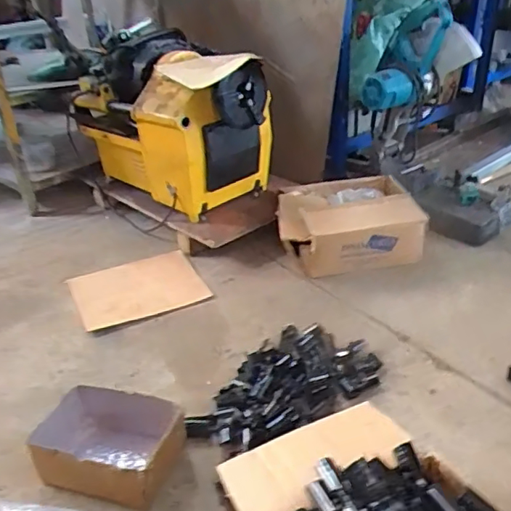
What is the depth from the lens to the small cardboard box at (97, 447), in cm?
89.4
